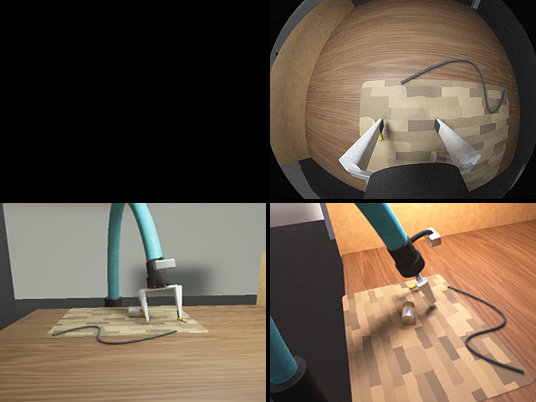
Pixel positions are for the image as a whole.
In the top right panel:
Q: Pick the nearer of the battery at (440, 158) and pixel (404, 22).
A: battery at (440, 158)
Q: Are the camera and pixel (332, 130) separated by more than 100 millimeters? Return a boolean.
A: True
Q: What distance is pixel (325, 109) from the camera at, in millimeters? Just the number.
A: 195
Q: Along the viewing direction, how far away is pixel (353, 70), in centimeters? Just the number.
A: 20.3
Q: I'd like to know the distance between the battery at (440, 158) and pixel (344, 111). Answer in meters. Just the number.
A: 0.237
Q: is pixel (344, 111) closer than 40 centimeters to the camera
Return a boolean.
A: True
